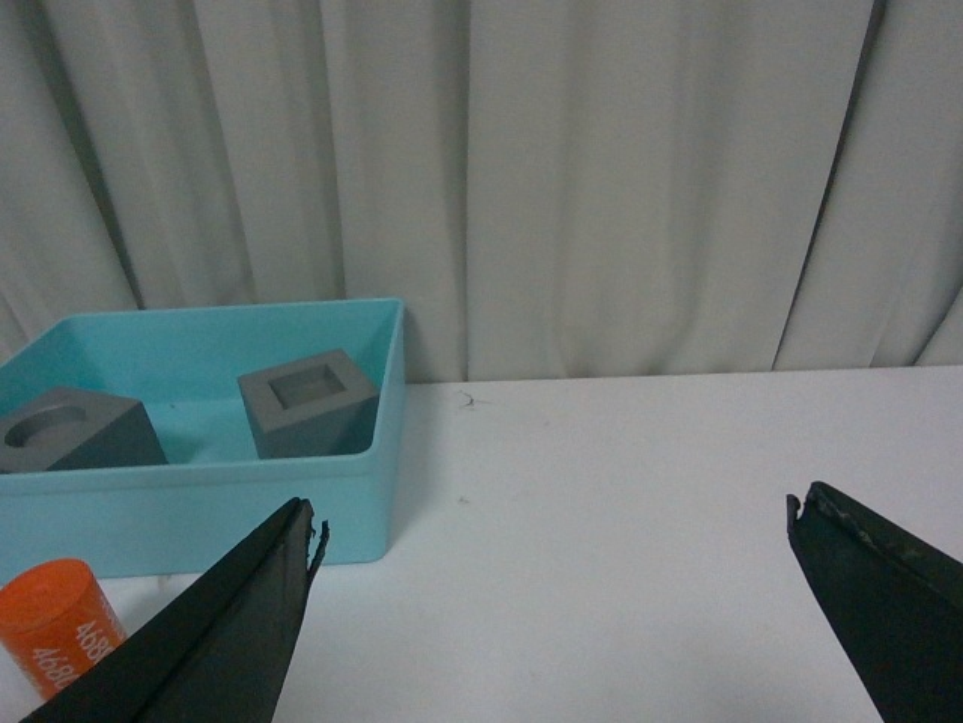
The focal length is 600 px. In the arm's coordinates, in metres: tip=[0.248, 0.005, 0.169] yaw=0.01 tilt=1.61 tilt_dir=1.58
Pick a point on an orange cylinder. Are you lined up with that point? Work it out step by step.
Orange cylinder: pixel (62, 628)
Going straight down, the gripper lands: below the picture
Error right in the picture ~ -0.228 m
Error up in the picture ~ 0.127 m
Picture right, in the arm's axes = (cos(yaw), sin(yaw)) = (cos(0.01), sin(0.01)) = (1.000, 0.010)
Picture up, in the arm's axes = (-sin(yaw), cos(yaw)) = (-0.010, 1.000)
Move = error right * picture right + error up * picture up = -0.228 * (1.000, 0.010) + 0.127 * (-0.010, 1.000) = (-0.229, 0.125) m
Target = tip + move = (0.248, 0.005) + (-0.229, 0.125) = (0.019, 0.130) m
Length of the move = sqrt((-0.229)**2 + 0.125**2) = 0.261 m
Lined up (within 0.02 m)? 0.261 >= 0.02, so no
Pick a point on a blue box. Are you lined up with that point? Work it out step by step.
Blue box: pixel (131, 520)
Going straight down, the gripper lands: below the picture
Error right in the picture ~ -0.244 m
Error up in the picture ~ 0.219 m
Picture right, in the arm's axes = (cos(yaw), sin(yaw)) = (cos(0.01), sin(0.01)) = (1.000, 0.010)
Picture up, in the arm's axes = (-sin(yaw), cos(yaw)) = (-0.010, 1.000)
Move = error right * picture right + error up * picture up = -0.244 * (1.000, 0.010) + 0.219 * (-0.010, 1.000) = (-0.246, 0.217) m
Target = tip + move = (0.248, 0.005) + (-0.246, 0.217) = (0.002, 0.222) m
Length of the move = sqrt((-0.246)**2 + 0.217**2) = 0.328 m
Lined up (within 0.02 m)? 0.328 >= 0.02, so no
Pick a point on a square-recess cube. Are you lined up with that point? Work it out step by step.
Square-recess cube: pixel (312, 407)
Going straight down, the gripper lands: below the picture
Error right in the picture ~ -0.140 m
Error up in the picture ~ 0.301 m
Picture right, in the arm's axes = (cos(yaw), sin(yaw)) = (cos(0.01), sin(0.01)) = (1.000, 0.010)
Picture up, in the arm's axes = (-sin(yaw), cos(yaw)) = (-0.010, 1.000)
Move = error right * picture right + error up * picture up = -0.140 * (1.000, 0.010) + 0.301 * (-0.010, 1.000) = (-0.143, 0.300) m
Target = tip + move = (0.248, 0.005) + (-0.143, 0.300) = (0.105, 0.305) m
Length of the move = sqrt((-0.143)**2 + 0.300**2) = 0.332 m
Lined up (within 0.02 m)? 0.332 >= 0.02, so no
